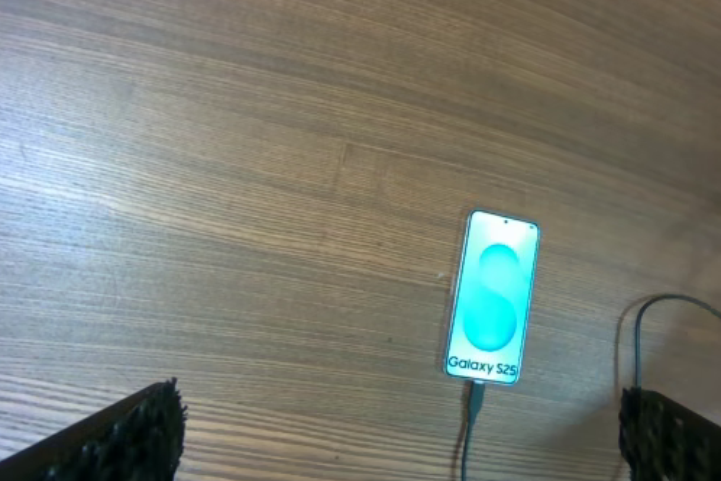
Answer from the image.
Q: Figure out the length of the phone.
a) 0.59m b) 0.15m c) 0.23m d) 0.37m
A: b
